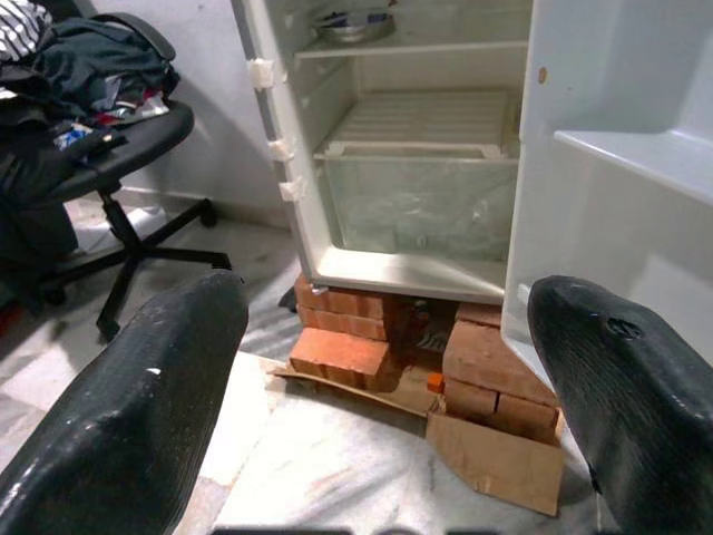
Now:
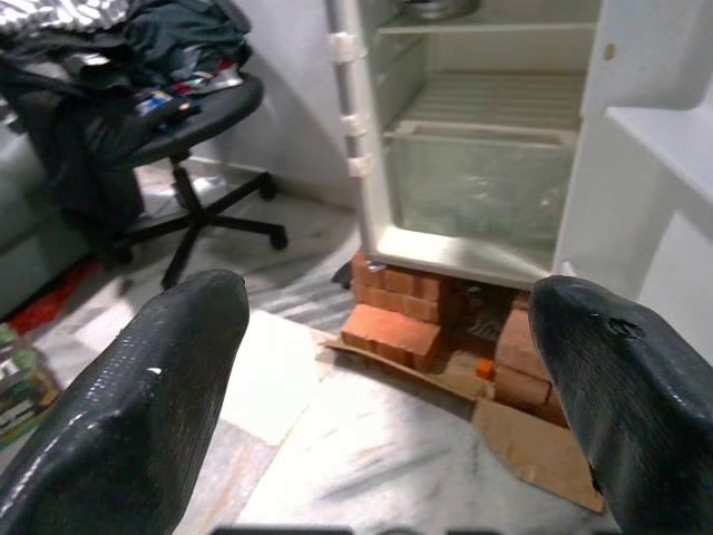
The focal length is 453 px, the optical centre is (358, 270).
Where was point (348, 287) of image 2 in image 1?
[295, 310]
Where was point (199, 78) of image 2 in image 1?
[123, 108]
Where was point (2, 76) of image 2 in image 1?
out of view
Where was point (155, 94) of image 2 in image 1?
[74, 126]
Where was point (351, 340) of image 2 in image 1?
[300, 366]
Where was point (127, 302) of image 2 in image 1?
[61, 347]
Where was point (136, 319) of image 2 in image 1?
on the gripper
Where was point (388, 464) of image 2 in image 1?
[345, 491]
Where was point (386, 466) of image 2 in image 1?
[342, 494]
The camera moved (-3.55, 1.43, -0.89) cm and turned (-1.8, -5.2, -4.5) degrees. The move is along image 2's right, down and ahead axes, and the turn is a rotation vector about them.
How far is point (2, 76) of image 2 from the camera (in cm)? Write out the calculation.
Match in image 1: out of view, so can't triangulate
Depth by eye ≈ 89.2 cm
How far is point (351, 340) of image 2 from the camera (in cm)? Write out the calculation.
Match in image 1: (300, 366)
Lens distortion: small
With the camera's turn undone = (300, 366) rotated by (1.8, 5.2, 4.5) degrees = (335, 347)
Shift in x = 335 - 351 = -16 px
Pixels from centre = 335 - 358 = -23 px
Depth = (focal length · move right - pixels from centre · move ahead) / shift = (453 · (-3.55) - (-23) · (-0.89)) / (-16) = (-1608.15 - 20.47) / (-16) = -1628.62 / (-16) = 101.8 cm
